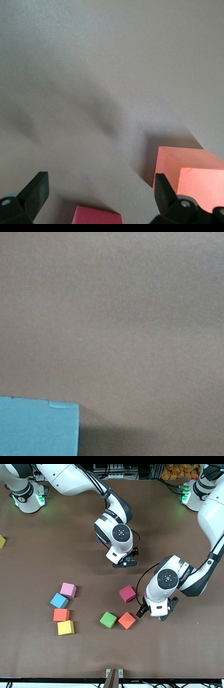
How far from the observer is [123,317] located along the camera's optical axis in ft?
0.558

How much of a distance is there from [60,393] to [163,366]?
4.4 cm

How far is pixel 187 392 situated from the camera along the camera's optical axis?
0.182 meters

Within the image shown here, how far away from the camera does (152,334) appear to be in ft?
0.568

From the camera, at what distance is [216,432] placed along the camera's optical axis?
18.9 cm

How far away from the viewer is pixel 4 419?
160mm

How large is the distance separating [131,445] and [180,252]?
84 mm

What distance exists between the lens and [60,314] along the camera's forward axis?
0.551ft

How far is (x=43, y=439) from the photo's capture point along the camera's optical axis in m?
0.151

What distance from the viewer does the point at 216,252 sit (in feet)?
0.540

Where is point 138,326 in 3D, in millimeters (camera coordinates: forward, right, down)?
(172, 10, -7)

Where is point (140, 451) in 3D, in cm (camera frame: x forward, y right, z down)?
(19.0, 1.2, 4.7)

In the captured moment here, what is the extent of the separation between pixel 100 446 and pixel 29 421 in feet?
0.132

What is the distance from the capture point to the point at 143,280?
16.6 centimetres

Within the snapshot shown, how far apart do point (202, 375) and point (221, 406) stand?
1.6cm

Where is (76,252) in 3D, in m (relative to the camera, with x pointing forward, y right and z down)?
(0.161, -0.014, -0.035)

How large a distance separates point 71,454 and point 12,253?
0.255 feet

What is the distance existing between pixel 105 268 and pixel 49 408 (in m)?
0.061
